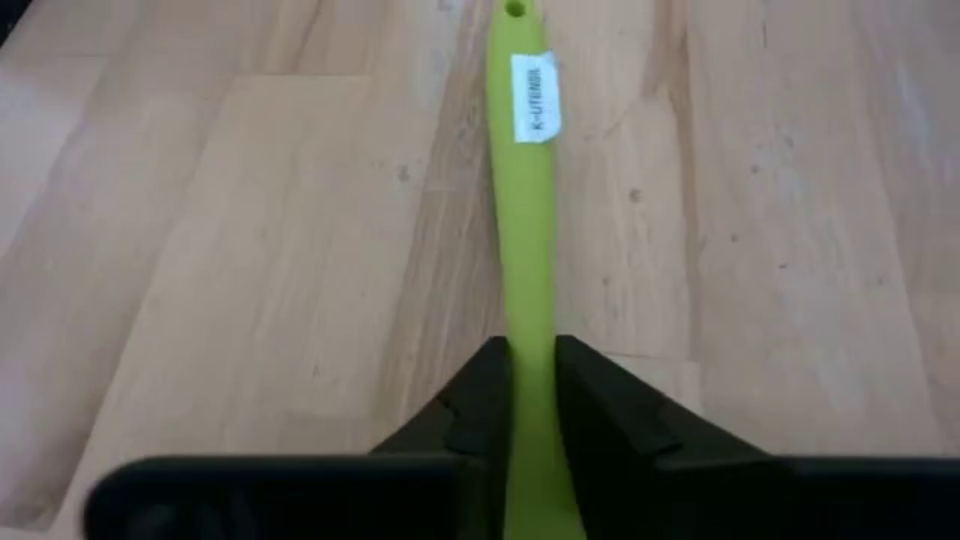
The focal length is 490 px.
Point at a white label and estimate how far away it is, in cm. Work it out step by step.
Location: (534, 98)
Edges: (513, 98), (558, 96)
Size in pixels = sqrt((558 - 513)^2 + (98 - 96)^2) = 45 px
Real size: about 1.1 cm
Distance = focal length * real size / size in pixels = 490 * 1.1 / 45 = 12.0 cm
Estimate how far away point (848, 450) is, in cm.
9.5
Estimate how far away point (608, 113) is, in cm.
12.3
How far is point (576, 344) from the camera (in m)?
0.100
